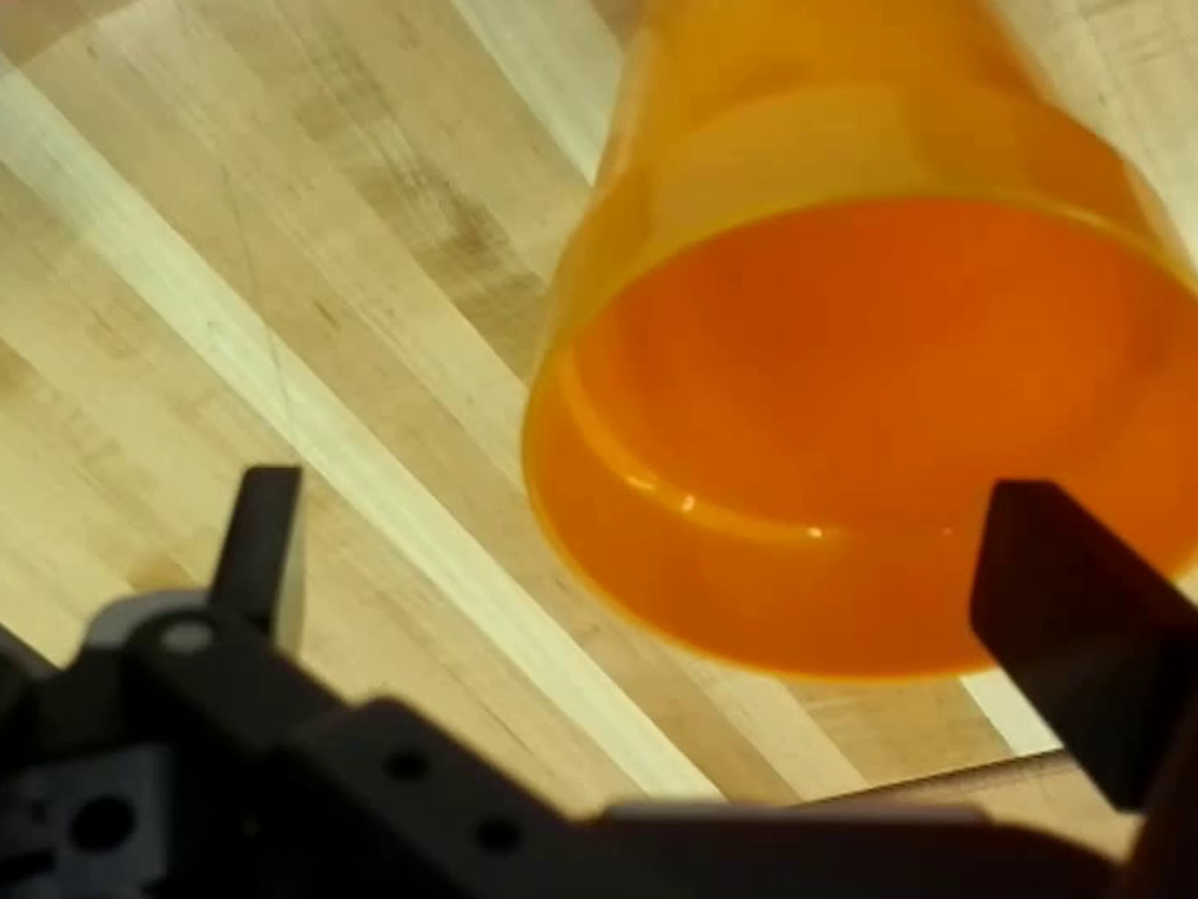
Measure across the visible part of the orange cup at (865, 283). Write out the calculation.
Physical size ≈ 8.7 cm
Opposite edges: (543, 526), (1079, 124)
Size in pixels = √((1079 − 543)² + (526 − 124)²) = 670 px
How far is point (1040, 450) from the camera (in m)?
0.191
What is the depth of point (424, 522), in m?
0.410
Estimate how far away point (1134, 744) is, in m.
0.128
